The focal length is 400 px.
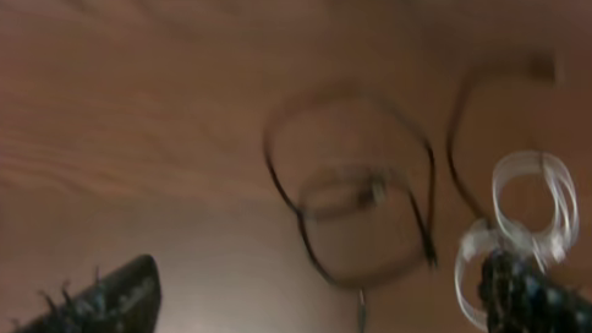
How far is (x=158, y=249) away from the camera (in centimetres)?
46.5

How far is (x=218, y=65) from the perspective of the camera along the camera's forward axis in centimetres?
48.8

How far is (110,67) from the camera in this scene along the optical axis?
19.31 inches

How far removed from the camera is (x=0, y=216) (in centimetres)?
47.3

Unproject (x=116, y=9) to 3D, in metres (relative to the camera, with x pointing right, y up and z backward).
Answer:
(-0.225, 0.198, -0.499)

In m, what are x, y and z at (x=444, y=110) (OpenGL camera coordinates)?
(0.182, 0.068, -0.475)

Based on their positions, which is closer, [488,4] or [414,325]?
[414,325]

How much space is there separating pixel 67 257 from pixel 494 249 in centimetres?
49.2

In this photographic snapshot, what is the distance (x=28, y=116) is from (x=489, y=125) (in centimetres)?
55.8

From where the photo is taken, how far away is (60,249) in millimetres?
467

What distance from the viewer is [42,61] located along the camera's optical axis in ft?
1.619

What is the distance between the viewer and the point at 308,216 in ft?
1.524

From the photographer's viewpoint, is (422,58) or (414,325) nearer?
(414,325)

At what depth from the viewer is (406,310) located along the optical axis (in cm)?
45.0

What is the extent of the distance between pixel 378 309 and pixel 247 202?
0.192 meters

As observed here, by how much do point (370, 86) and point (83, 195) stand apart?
0.363m

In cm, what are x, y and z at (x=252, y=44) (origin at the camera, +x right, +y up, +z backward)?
(-5.3, 15.1, -49.0)

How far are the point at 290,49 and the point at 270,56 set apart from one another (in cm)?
2.6

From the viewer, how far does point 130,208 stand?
0.471 m

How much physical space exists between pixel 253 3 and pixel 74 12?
226mm

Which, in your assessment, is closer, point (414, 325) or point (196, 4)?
point (414, 325)
